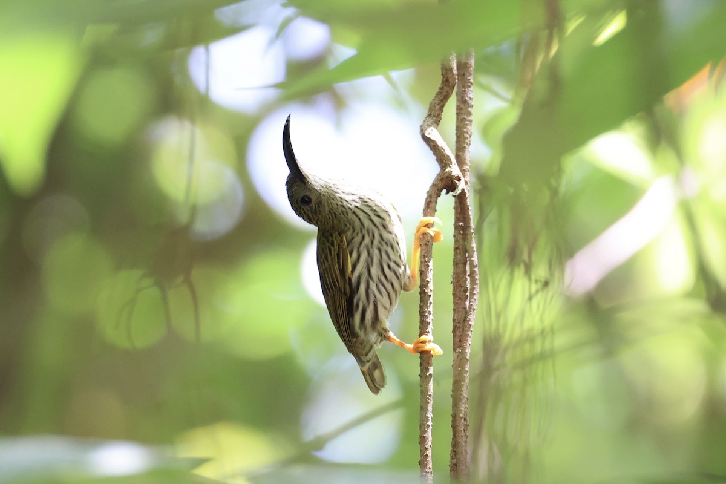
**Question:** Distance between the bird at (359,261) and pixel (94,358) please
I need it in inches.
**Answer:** 10.7 inches

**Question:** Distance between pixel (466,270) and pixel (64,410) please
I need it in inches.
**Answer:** 16.5 inches

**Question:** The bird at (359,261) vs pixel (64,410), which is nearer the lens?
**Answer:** the bird at (359,261)

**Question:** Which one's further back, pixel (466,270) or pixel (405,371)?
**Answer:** pixel (405,371)

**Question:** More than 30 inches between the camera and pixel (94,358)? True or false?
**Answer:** false

